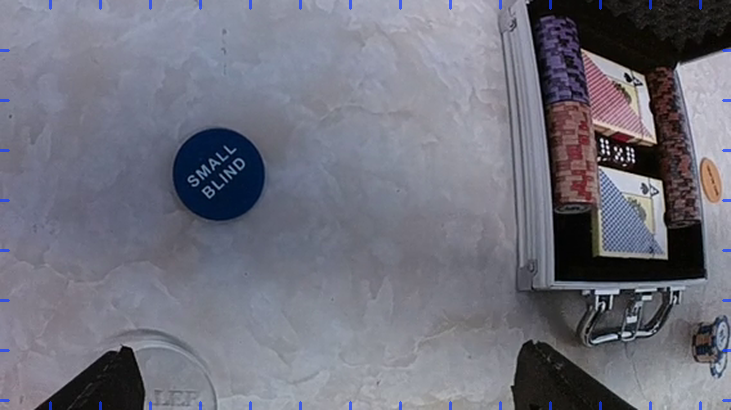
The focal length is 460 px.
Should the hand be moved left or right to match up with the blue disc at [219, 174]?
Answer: left
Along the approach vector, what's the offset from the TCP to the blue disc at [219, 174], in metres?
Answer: 0.142 metres
